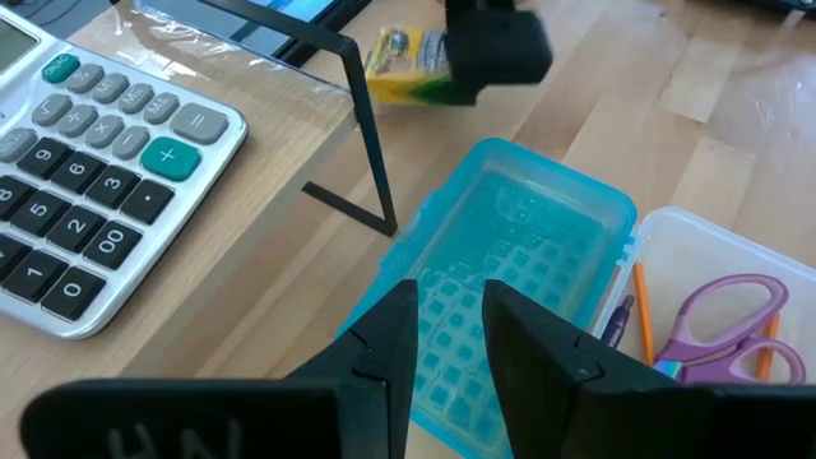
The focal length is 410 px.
How far does the arm still need to advance before the fingertips are even with the dark pen at pixel (619, 318)? Use m.

0.154 meters

Forward distance along the gripper's pointing direction, fingertips to the purple scissors at pixel (733, 313)? Use m.

0.153 meters

Teleop check: in the wrist view, should I jog up or down to line up with the dark pen at pixel (619, 318), and how far? Use m.

Down 0.099 meters

Sideways distance, fingertips to the purple scissors at pixel (733, 313)? Use m.

Right 0.214 meters

Measure the sideways offset of the dark pen at pixel (619, 318) from the jaws. Use m.

Right 0.135 meters

